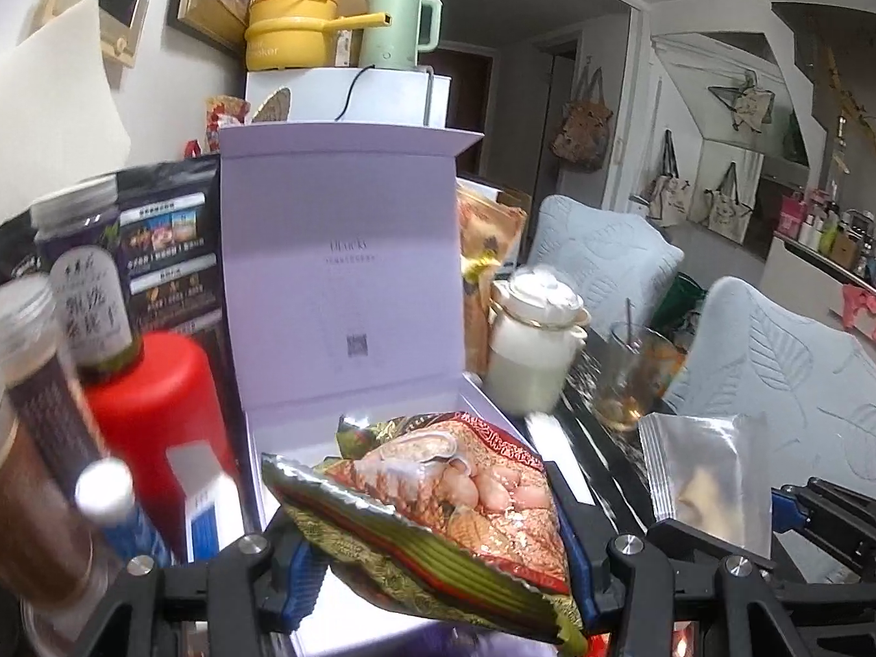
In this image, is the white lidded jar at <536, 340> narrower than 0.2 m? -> Yes.
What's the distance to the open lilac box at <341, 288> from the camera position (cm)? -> About 33.7 cm.
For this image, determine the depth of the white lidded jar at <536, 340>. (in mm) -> About 389 mm.
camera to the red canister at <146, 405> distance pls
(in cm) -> About 18.4 cm.
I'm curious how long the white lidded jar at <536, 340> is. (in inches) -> About 6.2 in.
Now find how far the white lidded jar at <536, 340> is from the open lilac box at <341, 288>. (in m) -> About 0.195 m.
